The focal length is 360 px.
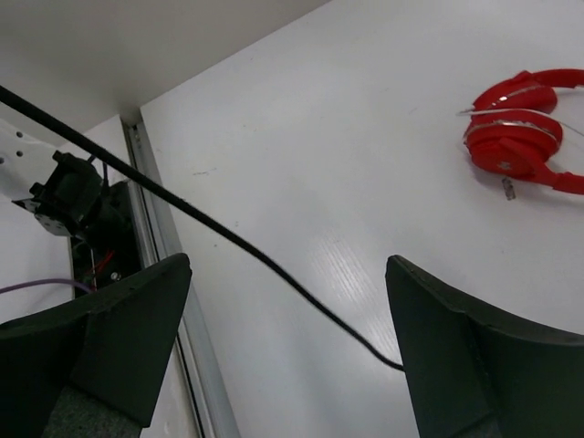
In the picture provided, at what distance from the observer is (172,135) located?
0.634 meters

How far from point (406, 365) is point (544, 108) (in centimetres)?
38.5

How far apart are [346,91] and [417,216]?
25.6 cm

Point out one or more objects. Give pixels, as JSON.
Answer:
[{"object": "cable", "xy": [230, 236]}]

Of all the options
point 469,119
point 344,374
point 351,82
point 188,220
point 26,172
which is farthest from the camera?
point 351,82

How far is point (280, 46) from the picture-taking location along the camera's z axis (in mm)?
688

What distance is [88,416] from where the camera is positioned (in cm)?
8.0

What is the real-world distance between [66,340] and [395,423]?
0.325 meters

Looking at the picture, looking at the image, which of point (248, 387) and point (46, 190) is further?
point (46, 190)

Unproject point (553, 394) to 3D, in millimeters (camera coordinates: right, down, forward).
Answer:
(39, 27, 54)

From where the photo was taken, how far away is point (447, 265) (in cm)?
38.1

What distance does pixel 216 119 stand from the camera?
62.3 cm

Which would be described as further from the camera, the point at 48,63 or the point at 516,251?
the point at 48,63

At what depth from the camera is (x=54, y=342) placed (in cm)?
6.8

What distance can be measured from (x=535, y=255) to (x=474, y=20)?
16.41 inches

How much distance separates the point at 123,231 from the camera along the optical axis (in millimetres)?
519

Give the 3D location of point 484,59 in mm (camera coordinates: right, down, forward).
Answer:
(273, -231, 523)

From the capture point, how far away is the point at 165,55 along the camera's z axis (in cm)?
66.6
